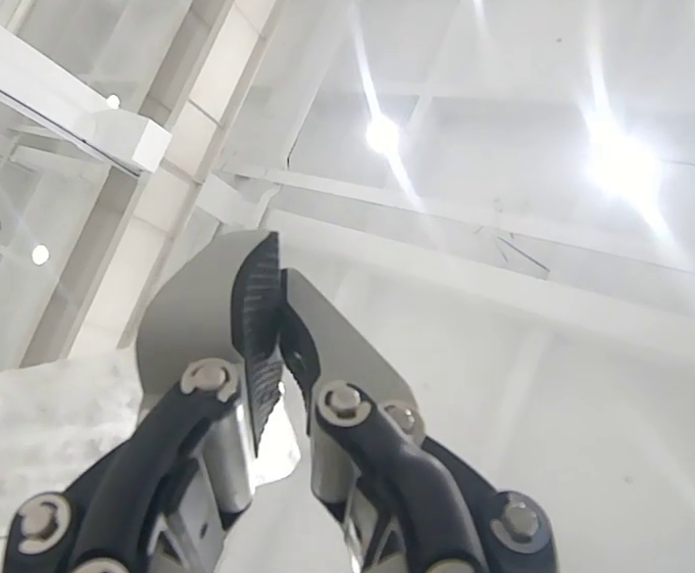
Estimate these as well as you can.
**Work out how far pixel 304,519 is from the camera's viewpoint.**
21.4 ft

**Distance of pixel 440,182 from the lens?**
24.1 ft

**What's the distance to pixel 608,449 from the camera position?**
19.8 ft

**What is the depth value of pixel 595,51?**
22.2 ft

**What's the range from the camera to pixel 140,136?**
21.3 ft

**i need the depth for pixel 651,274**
20.2 ft

